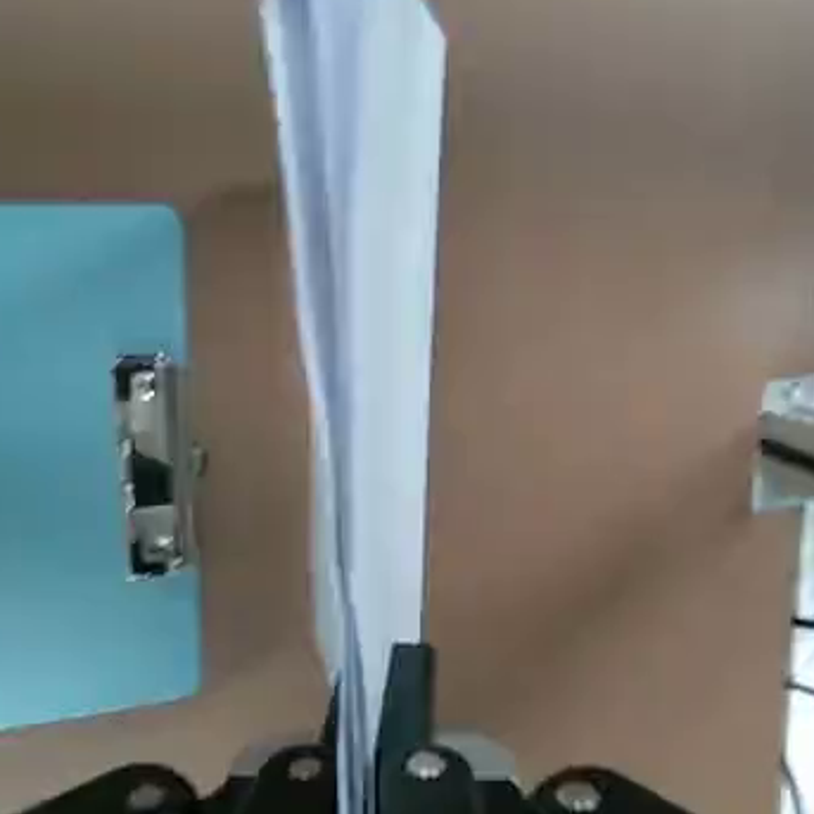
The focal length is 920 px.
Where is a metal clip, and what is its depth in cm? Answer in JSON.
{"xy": [145, 380], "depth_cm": 38.9}
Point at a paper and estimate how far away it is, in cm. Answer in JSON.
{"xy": [352, 32], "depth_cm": 11.5}
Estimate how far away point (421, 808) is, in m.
0.101
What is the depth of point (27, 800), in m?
0.407
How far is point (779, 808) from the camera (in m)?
0.581
